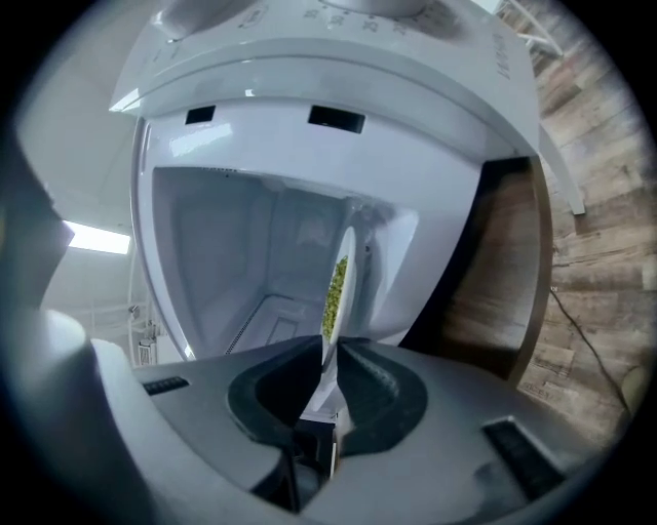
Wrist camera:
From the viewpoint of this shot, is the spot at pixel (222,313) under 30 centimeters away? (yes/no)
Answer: yes
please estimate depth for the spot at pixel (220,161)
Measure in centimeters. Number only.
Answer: 6.4
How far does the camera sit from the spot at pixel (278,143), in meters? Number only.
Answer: 0.061
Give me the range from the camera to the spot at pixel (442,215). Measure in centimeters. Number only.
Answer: 6.8
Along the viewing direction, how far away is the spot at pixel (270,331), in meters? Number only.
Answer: 0.318
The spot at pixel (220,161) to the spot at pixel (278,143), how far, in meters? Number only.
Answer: 0.035
